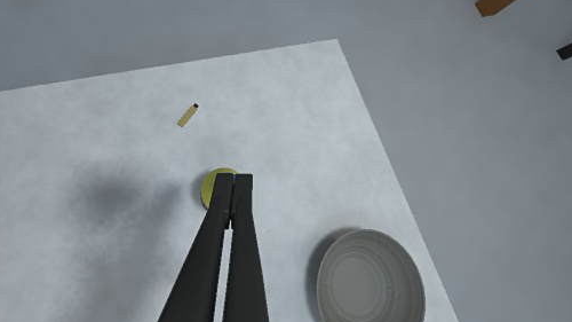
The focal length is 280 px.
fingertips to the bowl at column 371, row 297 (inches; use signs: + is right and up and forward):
7.7, -13.2, 6.7
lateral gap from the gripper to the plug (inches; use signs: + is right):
-4.2
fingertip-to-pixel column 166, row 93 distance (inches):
15.0
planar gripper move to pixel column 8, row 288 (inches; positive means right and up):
-12.4, -10.0
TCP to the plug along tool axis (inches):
12.6
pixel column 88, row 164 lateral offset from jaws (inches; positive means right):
-9.8
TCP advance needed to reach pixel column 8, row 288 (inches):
4.8
